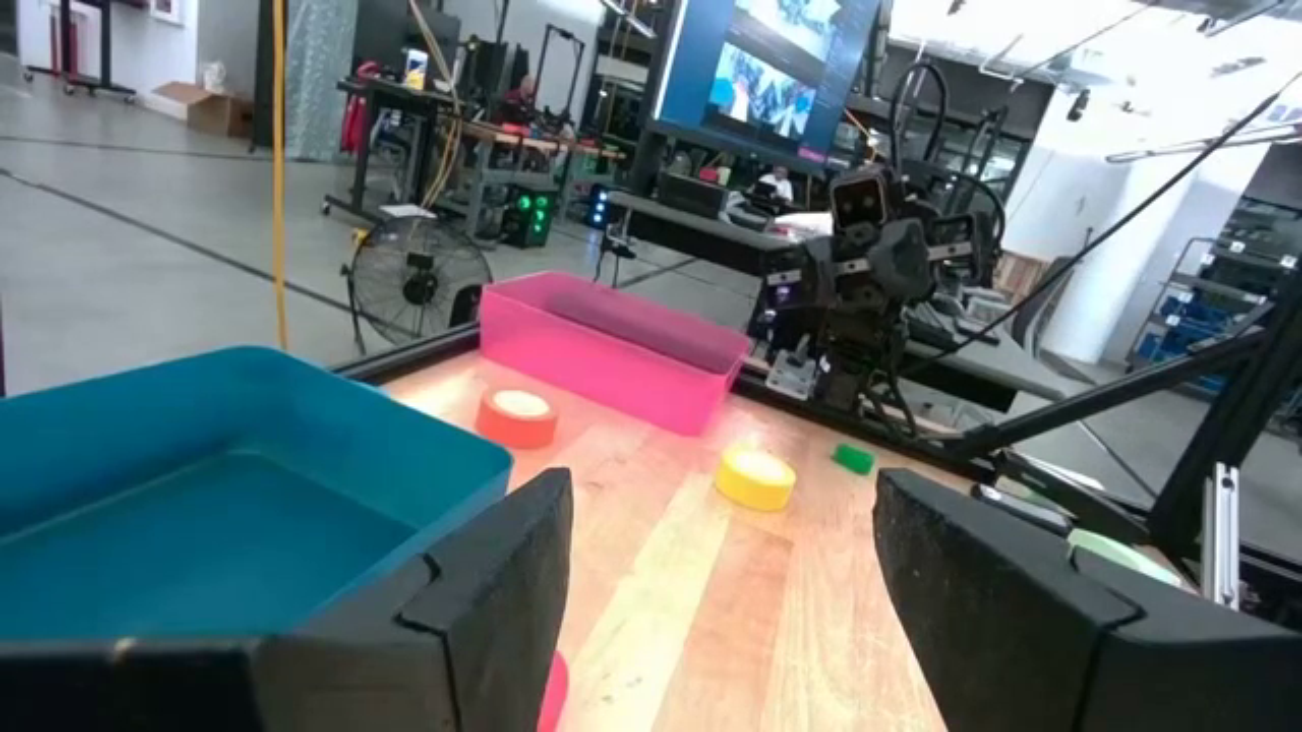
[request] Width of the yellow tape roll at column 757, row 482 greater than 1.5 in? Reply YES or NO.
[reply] YES
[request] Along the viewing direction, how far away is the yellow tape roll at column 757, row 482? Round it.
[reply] Roughly 51 cm
